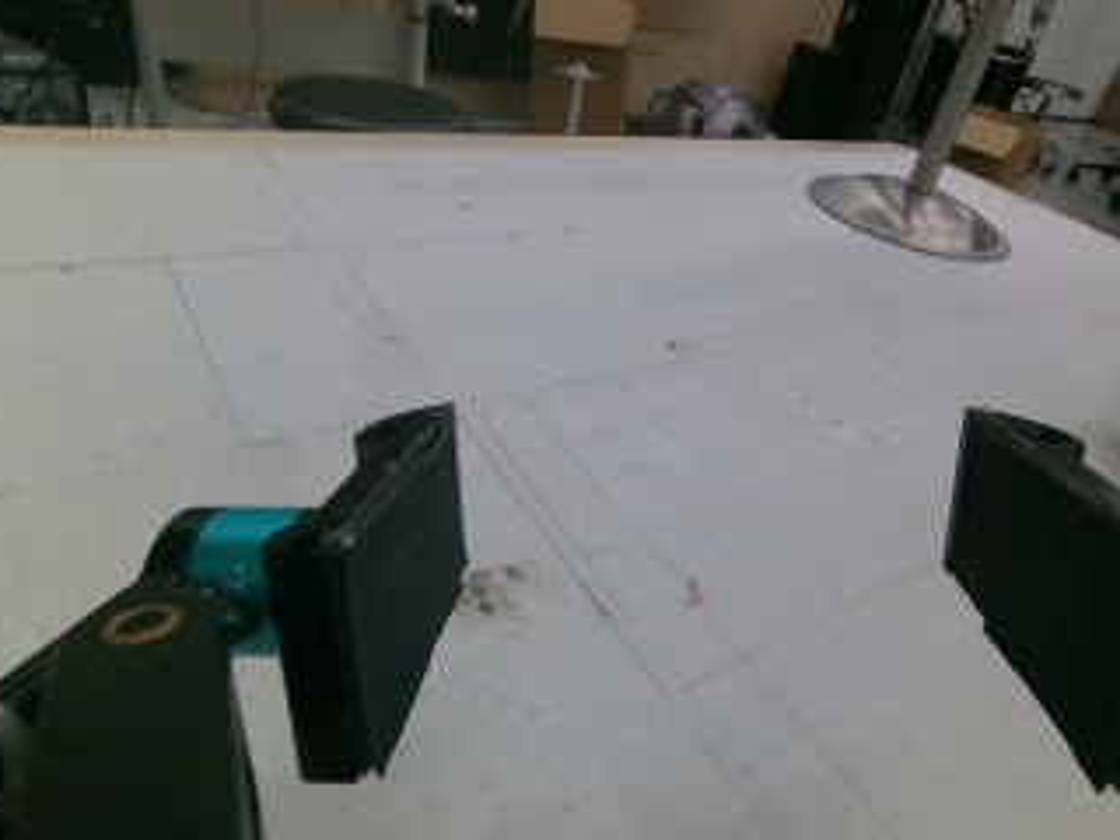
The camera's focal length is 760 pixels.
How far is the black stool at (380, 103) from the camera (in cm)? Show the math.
Real span ≈ 29.2 cm
Endpoints: (271, 103), (453, 103)
Apparent span = 453 - 271 = 182 px
Distance from the camera = focal length · real span / apparent span = 760 · 29.2 / 182 = 121.9 cm
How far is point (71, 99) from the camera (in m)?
1.34
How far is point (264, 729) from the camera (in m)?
0.15
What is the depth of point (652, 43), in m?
2.89
